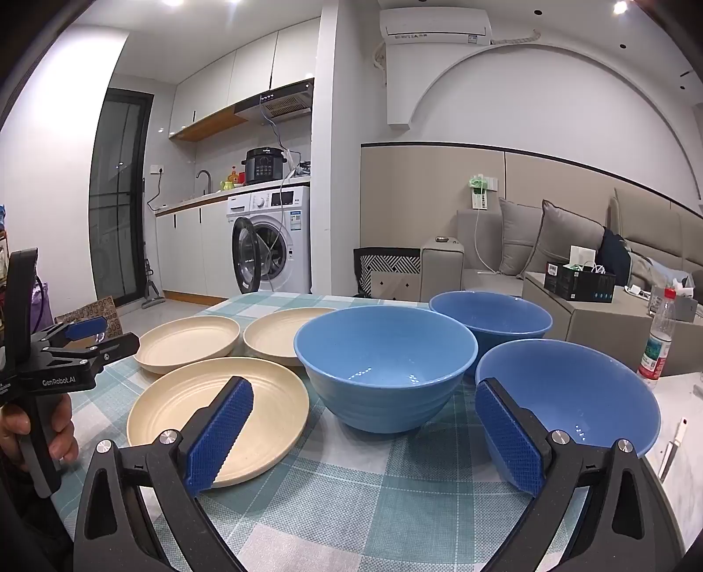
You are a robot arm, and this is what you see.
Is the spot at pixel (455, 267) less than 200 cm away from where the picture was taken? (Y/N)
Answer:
Y
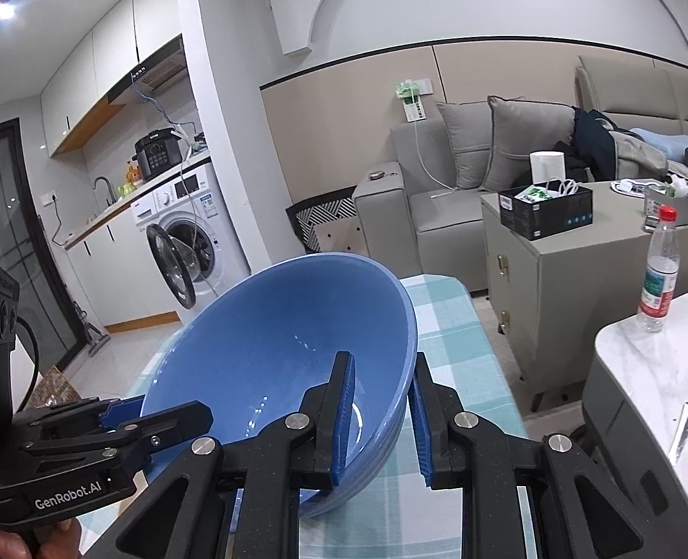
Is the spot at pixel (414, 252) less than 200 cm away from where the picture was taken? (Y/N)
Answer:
Y
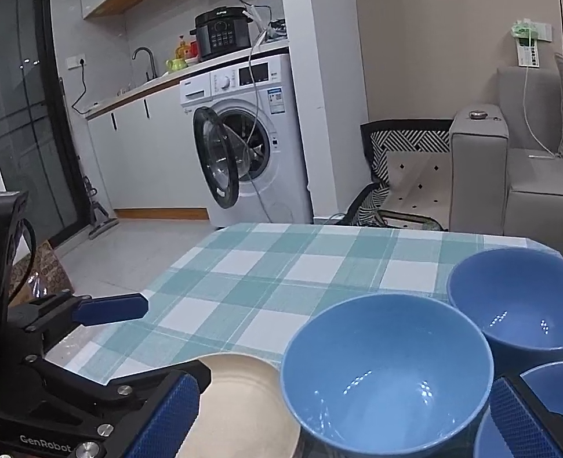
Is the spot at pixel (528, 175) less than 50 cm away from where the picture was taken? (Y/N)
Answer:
N
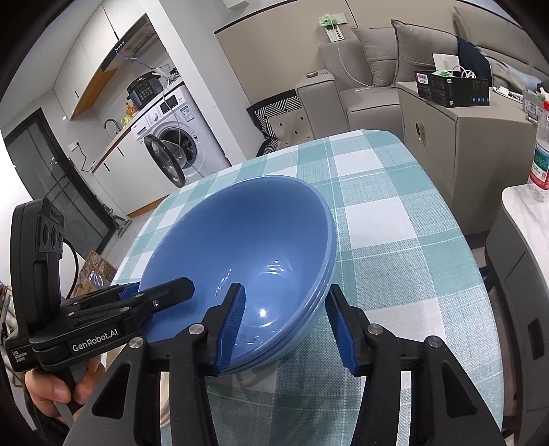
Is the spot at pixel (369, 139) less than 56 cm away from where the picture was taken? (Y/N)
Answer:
Y
